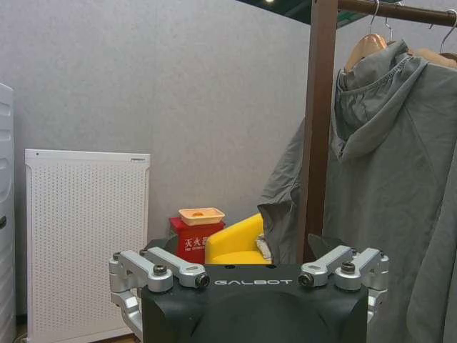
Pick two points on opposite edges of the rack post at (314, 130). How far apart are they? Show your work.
True size ≈ 4.5 cm
Endpoints: (305, 130), (328, 132)
Size in pixels = √((328 − 305)² + (132 − 130)²) = 23 px
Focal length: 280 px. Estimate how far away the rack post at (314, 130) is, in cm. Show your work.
Depth = focal length × true size ÷ size in pixels = 280 × 4.5 ÷ 23 = 54.8 cm
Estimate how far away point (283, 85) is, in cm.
231.9
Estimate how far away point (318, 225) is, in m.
0.553
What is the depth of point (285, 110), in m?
2.354
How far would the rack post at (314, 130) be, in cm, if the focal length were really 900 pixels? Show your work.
Depth = focal length × true size ÷ size in pixels = 900 × 4.5 ÷ 23 = 176.1 cm
